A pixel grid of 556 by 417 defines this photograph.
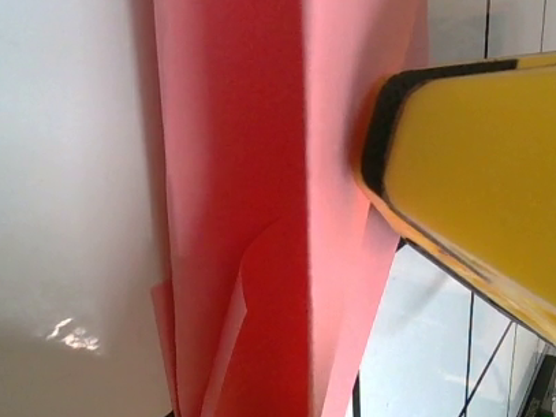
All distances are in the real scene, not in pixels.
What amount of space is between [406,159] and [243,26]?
0.025m

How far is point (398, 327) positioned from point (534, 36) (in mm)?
172

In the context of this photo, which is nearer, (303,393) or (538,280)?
(538,280)

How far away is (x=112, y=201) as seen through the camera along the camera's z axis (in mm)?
63

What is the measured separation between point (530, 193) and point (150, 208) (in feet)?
0.145

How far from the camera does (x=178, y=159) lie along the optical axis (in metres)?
0.068

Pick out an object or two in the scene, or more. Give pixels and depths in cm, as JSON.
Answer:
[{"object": "layers", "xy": [261, 198], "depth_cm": 7.2}]

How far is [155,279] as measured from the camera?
7.0cm

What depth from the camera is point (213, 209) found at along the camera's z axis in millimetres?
71

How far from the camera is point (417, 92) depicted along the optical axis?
0.062 metres

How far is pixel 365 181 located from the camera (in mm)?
72

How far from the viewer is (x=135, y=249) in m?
0.067

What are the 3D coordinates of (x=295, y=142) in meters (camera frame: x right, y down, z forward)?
(0.002, -0.008, 0.070)

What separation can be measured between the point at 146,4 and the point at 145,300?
35mm

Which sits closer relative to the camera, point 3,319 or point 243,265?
point 3,319

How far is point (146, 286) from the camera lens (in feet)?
0.226

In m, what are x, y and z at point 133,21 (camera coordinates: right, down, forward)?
(-0.016, -0.021, 0.064)

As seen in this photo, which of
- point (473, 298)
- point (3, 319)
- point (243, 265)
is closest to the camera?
point (3, 319)
